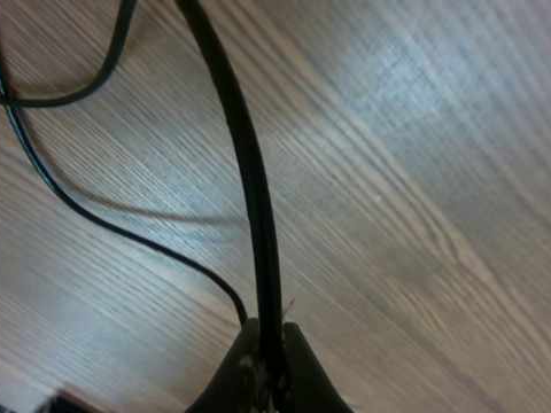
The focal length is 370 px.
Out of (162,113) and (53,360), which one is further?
(53,360)

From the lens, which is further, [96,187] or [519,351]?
[519,351]

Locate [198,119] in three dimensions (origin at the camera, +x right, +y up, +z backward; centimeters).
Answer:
(-4.4, 5.0, -21.3)

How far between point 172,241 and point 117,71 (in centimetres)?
11.2

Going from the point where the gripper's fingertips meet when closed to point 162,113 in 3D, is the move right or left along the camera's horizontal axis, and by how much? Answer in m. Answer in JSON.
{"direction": "left", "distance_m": 0.064}

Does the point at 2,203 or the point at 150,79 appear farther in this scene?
the point at 2,203

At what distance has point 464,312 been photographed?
27.1 centimetres

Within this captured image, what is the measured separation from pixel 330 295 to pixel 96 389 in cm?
24.0

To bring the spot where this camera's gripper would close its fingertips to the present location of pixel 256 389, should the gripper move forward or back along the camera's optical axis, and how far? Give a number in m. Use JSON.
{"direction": "back", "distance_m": 0.030}

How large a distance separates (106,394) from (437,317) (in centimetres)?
30.0

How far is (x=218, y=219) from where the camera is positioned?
9.64 inches

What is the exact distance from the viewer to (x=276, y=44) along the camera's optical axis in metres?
0.192

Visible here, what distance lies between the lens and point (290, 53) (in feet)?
0.635

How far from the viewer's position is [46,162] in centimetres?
23.2

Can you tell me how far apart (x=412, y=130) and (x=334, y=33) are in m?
0.068

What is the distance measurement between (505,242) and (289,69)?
0.582 ft

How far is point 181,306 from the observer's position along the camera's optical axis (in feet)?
0.934

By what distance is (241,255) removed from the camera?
0.258 metres

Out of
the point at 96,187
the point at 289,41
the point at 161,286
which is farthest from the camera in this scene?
the point at 161,286

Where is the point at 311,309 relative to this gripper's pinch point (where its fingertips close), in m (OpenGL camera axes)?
(0.027, -0.043, -0.183)

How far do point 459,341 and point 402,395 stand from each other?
0.076 meters

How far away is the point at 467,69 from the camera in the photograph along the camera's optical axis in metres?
0.192

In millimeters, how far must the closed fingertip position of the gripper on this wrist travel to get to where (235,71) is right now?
150

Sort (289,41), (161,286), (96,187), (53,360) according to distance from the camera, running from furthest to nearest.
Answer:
(53,360)
(161,286)
(96,187)
(289,41)

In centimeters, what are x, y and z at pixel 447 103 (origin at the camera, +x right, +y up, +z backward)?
(9.3, 5.6, -20.1)

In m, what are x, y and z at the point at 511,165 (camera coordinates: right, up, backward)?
(0.138, 0.024, -0.216)

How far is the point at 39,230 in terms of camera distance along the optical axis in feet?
0.845
